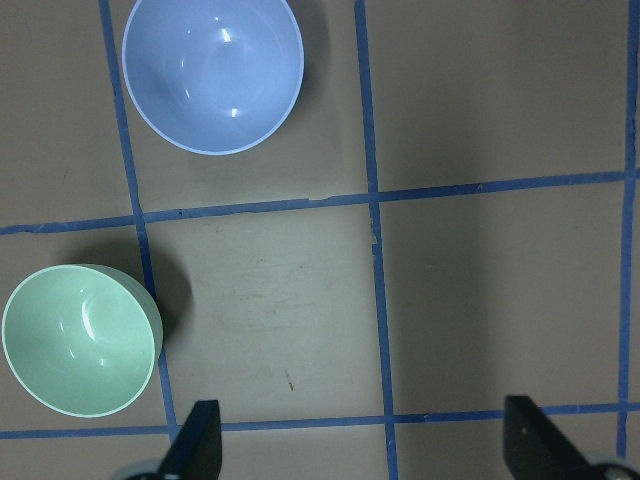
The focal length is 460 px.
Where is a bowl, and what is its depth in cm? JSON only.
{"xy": [214, 67], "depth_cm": 43.4}
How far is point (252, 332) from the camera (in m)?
0.492
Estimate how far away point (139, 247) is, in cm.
48.4
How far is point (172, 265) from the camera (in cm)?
48.5
